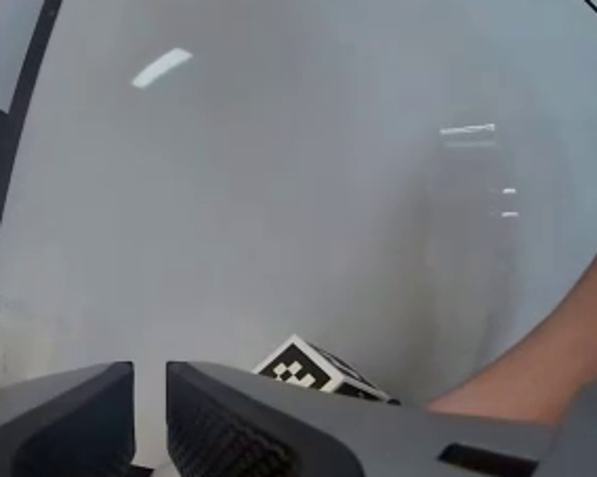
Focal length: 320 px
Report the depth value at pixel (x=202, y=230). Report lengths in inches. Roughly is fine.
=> Seen from the camera, pixel (x=202, y=230) lies at a depth of 10 inches.
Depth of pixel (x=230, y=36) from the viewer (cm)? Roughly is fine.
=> In camera coordinates, pixel (x=230, y=36) has a depth of 27 centimetres.
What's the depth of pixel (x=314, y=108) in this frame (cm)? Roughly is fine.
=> In this image, the depth of pixel (x=314, y=108) is roughly 30 centimetres.
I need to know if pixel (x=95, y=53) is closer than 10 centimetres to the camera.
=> no
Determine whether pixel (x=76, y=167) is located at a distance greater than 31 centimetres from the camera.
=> no
